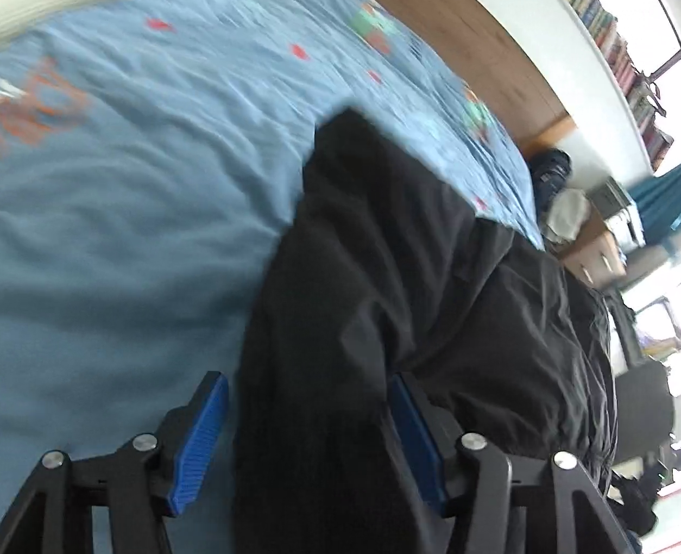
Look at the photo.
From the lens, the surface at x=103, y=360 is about 5.1 inches away.
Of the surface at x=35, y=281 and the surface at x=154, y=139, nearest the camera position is the surface at x=35, y=281.
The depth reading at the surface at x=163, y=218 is 6.9 inches.
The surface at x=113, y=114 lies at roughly 7.1 inches from the camera.
